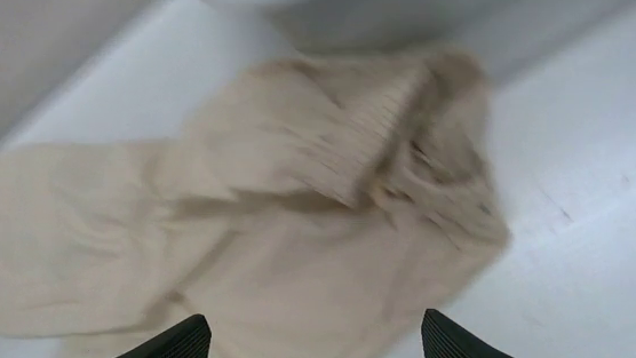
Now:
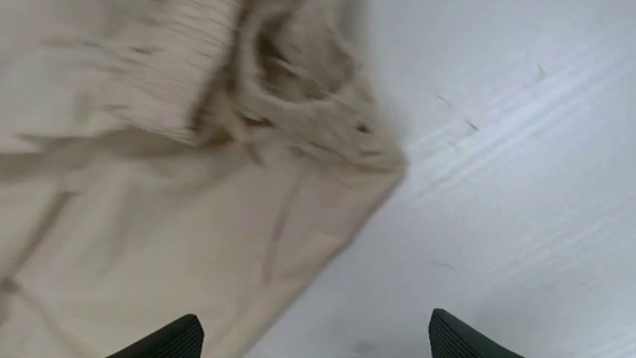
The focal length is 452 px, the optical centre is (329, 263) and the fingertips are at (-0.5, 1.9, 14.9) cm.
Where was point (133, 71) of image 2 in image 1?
[320, 152]
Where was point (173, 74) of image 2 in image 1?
[346, 157]
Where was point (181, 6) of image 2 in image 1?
[359, 112]
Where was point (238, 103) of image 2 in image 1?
[386, 181]
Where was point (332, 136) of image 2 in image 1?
[459, 211]
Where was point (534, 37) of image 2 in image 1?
[623, 151]
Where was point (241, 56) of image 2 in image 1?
[398, 149]
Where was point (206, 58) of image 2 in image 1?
[372, 149]
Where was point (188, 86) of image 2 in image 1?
[356, 166]
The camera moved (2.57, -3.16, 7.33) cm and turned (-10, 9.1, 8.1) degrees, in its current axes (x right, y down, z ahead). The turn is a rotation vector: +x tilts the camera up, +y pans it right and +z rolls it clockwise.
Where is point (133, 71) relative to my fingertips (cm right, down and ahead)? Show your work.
Match in image 1: (320, 152)
Lens distortion: small
With the camera's turn undone = (320, 152) rotated by (10, -9.1, -8.1) degrees = (222, 69)
Disparity in x = 222 - 133 = 89 px
Pixels from centre = 222 - 329 = -107 px
Depth = (focal length · move right - pixels from centre · move ahead) / disparity = (452 · 2.57 - (-107) · 7.33) / 89 = (1161.64 - (-784.31)) / 89 = 1945.95 / 89 = 21.9 cm
Right of the camera ≈ -9.6 cm
Down from the camera ≈ -9.4 cm
Offset = (right, down, depth) - fingertips = (-9.6, -9.4, 21.9) - (-0.5, 1.9, 14.9) = (-9.1, -11.3, 7.0) cm
Would the fingertips close on that exact spot? no
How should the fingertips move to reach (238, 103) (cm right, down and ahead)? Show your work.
Match in image 1: (386, 181)
Lens distortion: small
With the camera's turn undone = (386, 181) rotated by (10, -9.1, -8.1) degrees = (297, 94)
Disparity in x = 297 - 238 = 59 px
Pixels from centre = 297 - 329 = -32 px
Depth = (focal length · move right - pixels from centre · move ahead) / disparity = (452 · 2.57 - (-32) · 7.33) / 59 = (1161.64 - (-234.56)) / 59 = 1396.2 / 59 = 23.7 cm
Right of the camera = (x - centre x) · depth / focal length = (238 - 329) · 23.7 / 452 = -4.8 cm
Down from the camera = (y - centre y) · depth / focal length = (103 - 263) · 23.7 / 452 = -8.4 cm
Offset = (right, down, depth) - fingertips = (-4.8, -8.4, 23.7) - (-0.5, 1.9, 14.9) = (-4.3, -10.3, 8.8) cm
Would the fingertips close on that exact spot? no
